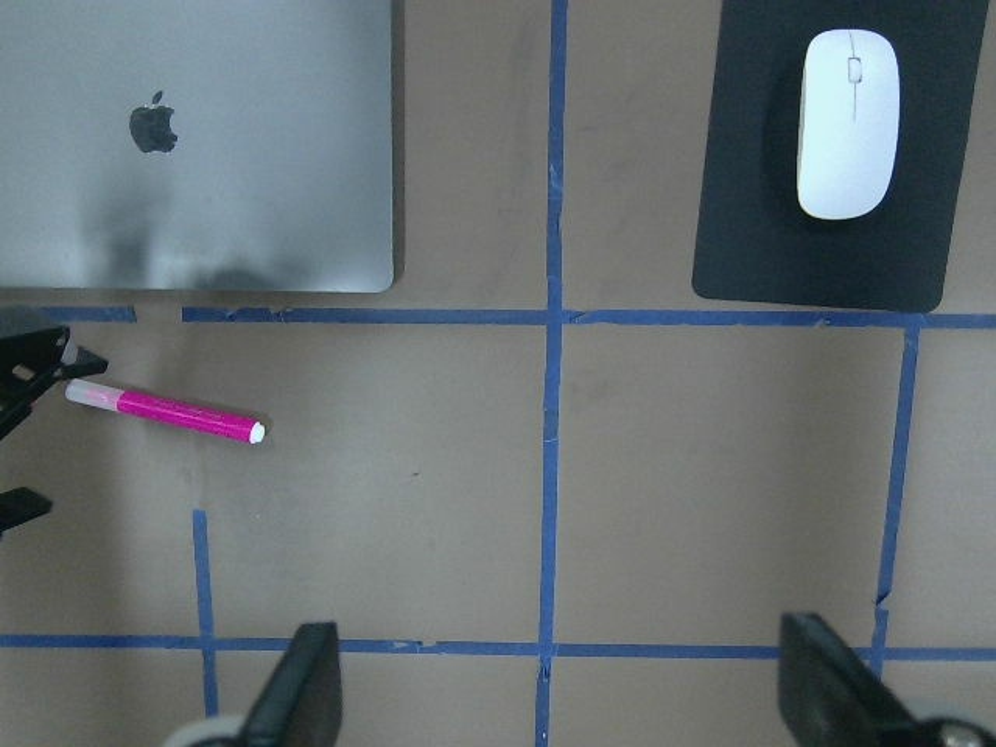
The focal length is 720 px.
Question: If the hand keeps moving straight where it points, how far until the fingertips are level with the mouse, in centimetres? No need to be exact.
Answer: Approximately 30 cm.

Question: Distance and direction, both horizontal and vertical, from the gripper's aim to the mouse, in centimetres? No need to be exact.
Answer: Right by 20 cm, then up by 19 cm.

